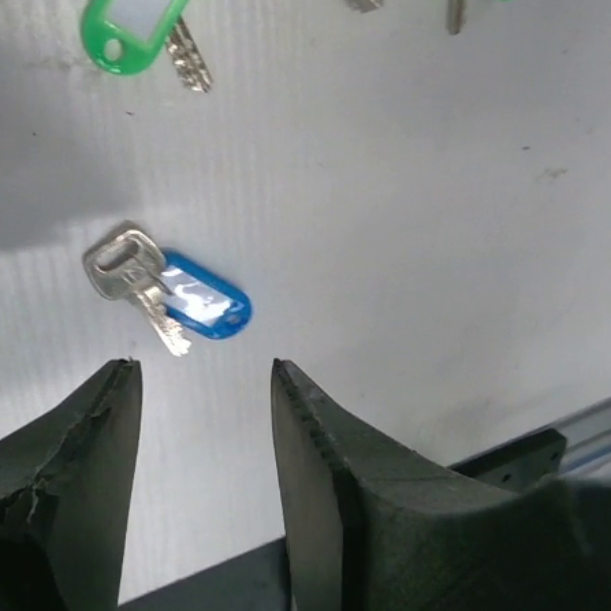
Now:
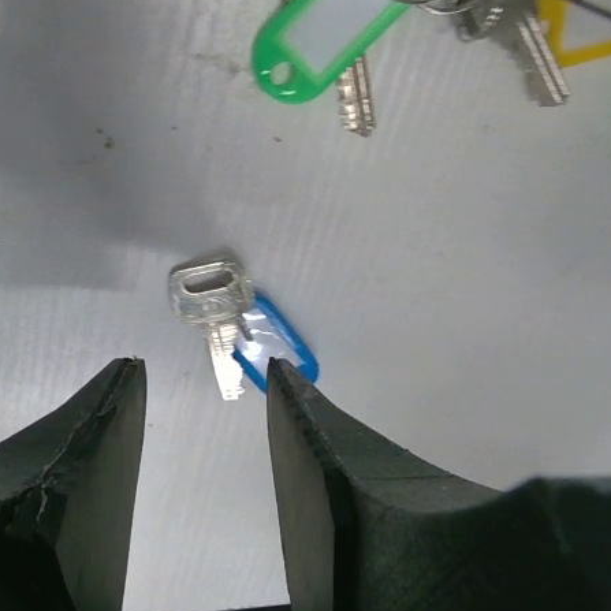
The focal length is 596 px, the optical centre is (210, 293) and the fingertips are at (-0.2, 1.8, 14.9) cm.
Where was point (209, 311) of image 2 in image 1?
[130, 282]
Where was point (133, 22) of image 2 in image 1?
out of view
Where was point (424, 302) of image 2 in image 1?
[327, 211]
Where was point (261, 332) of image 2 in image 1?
[185, 286]
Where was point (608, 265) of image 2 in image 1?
[482, 126]
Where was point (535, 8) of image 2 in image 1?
out of view
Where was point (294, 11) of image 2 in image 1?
out of view
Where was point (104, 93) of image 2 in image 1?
out of view
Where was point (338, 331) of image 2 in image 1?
[256, 262]
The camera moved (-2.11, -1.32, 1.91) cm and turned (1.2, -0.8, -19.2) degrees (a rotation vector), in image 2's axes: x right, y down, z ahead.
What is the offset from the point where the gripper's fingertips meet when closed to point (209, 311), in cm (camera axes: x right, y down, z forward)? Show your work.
Same point in image 1: (130, 282)
Lens distortion: small
Corrected for the turn = (130, 282) rotated by (-1.2, 0.8, 19.2) degrees = (144, 270)
Shift in x = 144 − 209 = -65 px
Pixels from centre = 144 − 210 = -66 px
Depth = (focal length × move right − pixels from centre × move ahead) ÷ shift = (596 × (-2.11) − (-66) × 1.91) ÷ (-65) = (-1257.56 − (-126.06)) ÷ (-65) = -1131.5 ÷ (-65) = 17.4 cm
Right of the camera = (x − centre x) × depth ÷ focal length = (209 − 210) × 17.4 ÷ 596 = 0.0 cm
Down from the camera = (y − centre y) × depth ÷ focal length = (311 − 293) × 17.4 ÷ 596 = 0.5 cm
From the fingertips = (right, down, depth) − fingertips = (0.0, 0.5, 17.4) − (-0.2, 1.8, 14.9) = (0.2, -1.3, 2.5) cm
Would the fingertips close on that exact spot? no
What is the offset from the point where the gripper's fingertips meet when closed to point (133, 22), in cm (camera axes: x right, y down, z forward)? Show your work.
Same point in image 1: out of view, so can't triangulate
Estimated depth ≈ 13.2 cm
Right of the camera = (x − centre x) × depth ÷ focal length = (133 − 210) × 13.2 ÷ 596 = -1.7 cm
Down from the camera = (y − centre y) × depth ÷ focal length = (22 − 293) × 13.2 ÷ 596 = -6.0 cm
From the fingertips = (right, down, depth) − fingertips = (-1.7, -6.0, 13.2) − (-0.2, 1.8, 14.9) = (-1.5, -7.8, -1.7) cm
Would the fingertips close on that exact spot? no
